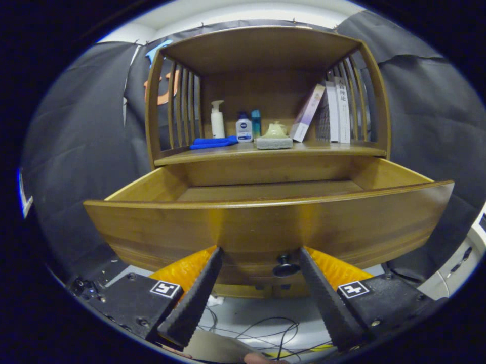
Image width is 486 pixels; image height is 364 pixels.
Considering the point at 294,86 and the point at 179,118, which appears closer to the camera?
the point at 179,118

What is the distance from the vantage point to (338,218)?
0.11 meters

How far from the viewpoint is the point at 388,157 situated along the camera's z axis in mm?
249

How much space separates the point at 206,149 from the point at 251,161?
0.437 ft

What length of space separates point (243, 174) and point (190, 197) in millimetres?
156

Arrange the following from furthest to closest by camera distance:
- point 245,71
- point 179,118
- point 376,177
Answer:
1. point 245,71
2. point 179,118
3. point 376,177

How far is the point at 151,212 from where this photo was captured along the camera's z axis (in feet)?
0.44

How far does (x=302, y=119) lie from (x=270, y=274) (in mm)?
467

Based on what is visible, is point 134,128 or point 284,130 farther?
point 134,128

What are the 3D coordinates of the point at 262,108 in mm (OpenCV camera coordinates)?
(67, -334, 579)

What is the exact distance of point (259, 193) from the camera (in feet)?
1.28

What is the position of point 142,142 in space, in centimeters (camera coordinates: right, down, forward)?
(-75.8, -33.5, 100.7)

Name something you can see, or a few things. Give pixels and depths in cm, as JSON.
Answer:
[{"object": "wooden drawer", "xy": [268, 222], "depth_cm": 12.2}, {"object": "blue cloth", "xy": [213, 143], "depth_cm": 51.2}, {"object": "white pump bottle", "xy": [217, 119], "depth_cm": 54.6}, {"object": "countertop", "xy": [268, 149], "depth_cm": 30.7}]

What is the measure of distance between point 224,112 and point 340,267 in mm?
669

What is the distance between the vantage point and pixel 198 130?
621mm

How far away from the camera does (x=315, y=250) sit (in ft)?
0.39

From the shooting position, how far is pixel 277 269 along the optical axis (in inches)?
4.72

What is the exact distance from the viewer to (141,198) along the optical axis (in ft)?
0.86
